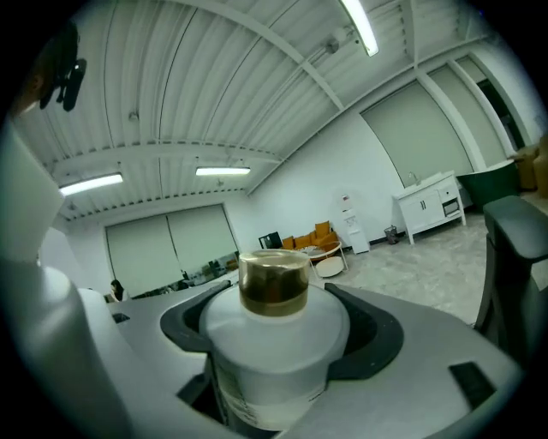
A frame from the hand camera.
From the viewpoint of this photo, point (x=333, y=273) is 1.9 m away.
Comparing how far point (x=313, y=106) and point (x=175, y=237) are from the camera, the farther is point (x=175, y=237).
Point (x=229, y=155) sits 2.3 m from the camera.
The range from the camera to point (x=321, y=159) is 2.8 m.
